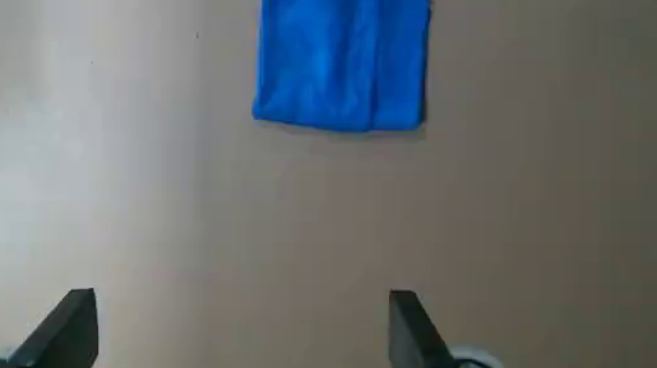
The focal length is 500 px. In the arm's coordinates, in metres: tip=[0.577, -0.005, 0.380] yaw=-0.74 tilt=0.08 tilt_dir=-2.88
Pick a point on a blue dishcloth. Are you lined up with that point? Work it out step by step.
Blue dishcloth: at (343, 42)
Spot straight below the gripper: (281, 110)
Gap right in the picture ≈ 0.063 m
Gap up in the picture ≈ 0.069 m
Picture right, in the arm's axes = (cos(yaw), sin(yaw)) = (cos(-0.74), sin(-0.74)) = (0.738, -0.674)
Picture up, in the arm's axes = (-sin(yaw), cos(yaw)) = (0.674, 0.738)
Move = gap right · picture right + gap up · picture up = 0.063 · (0.738, -0.674) + 0.069 · (0.674, 0.738) = (0.093, 0.008) m
New position = tip + move = (0.577, -0.005) + (0.093, 0.008) = (0.670, 0.003) m
Distance to move = √(0.093² + 0.008²) = 0.093 m
Lined up (within 0.02 m)? 0.093 ≥ 0.02, so no
